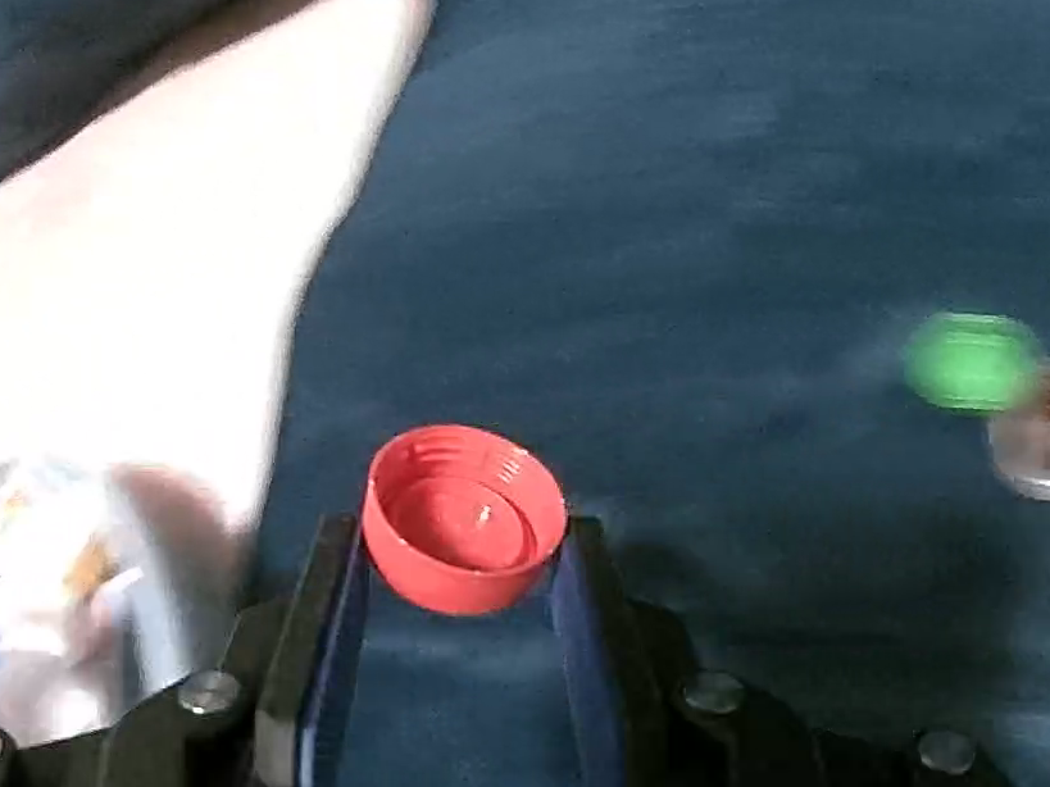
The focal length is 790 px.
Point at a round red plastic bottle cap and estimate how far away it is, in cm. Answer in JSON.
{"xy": [468, 522], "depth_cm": 12.2}
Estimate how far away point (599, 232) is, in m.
0.294
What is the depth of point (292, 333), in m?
0.350
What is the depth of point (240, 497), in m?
0.328
